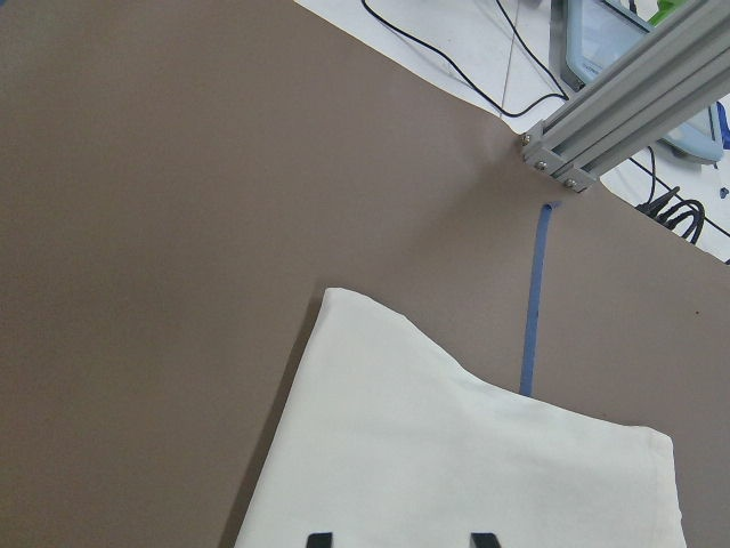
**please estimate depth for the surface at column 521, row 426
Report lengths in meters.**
0.354 meters

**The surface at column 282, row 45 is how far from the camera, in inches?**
15.2 inches

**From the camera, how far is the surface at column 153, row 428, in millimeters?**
256 millimeters

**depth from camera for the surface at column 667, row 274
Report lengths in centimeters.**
49.2 centimeters

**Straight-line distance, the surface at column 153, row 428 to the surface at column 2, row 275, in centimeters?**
10.2 centimeters

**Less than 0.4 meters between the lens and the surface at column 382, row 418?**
yes

